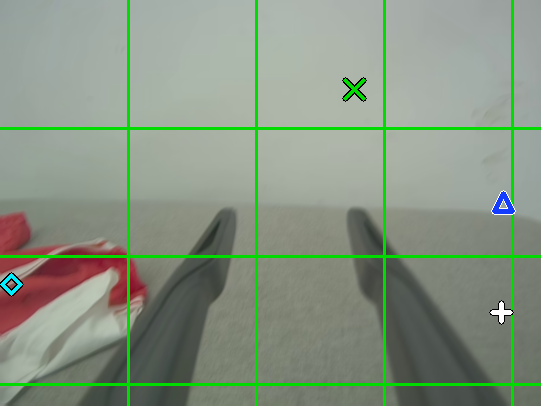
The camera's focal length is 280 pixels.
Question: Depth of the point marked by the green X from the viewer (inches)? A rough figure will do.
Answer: 21 inches from the camera.

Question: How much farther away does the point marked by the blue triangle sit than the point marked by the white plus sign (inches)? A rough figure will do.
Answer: 13 inches more distance.

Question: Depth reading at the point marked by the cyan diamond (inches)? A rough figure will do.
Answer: About 10 inches from the camera.

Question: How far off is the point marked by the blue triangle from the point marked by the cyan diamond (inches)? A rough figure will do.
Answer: Just about 32 inches.

